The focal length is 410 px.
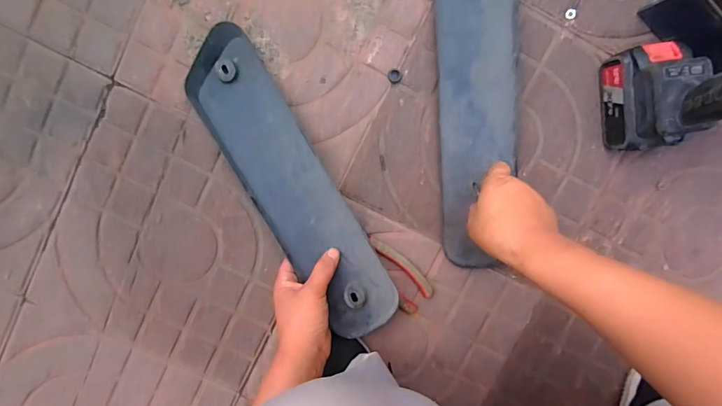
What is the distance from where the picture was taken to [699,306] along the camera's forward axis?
258 mm

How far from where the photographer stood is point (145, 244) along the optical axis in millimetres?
500

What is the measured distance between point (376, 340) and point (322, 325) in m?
0.128

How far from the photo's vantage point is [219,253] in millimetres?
506

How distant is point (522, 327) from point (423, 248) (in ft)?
0.567

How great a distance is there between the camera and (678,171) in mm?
511

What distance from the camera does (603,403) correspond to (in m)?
0.553

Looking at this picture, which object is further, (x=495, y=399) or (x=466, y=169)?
(x=495, y=399)

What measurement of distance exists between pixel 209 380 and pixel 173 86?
375mm

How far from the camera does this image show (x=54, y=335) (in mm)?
506

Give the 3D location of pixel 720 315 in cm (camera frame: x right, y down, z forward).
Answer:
(22.2, 6.9, 25.0)

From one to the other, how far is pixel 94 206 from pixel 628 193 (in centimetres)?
66.0

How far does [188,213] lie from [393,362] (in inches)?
12.76

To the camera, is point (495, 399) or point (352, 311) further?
point (495, 399)

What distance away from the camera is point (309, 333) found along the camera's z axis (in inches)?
16.28

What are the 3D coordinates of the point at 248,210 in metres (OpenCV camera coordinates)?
(-0.139, 0.009, 0.500)

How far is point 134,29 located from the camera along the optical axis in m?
0.469

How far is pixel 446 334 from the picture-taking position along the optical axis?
534 millimetres

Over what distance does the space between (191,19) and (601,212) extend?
554mm

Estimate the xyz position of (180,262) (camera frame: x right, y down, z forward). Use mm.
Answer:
(-224, 73, 504)
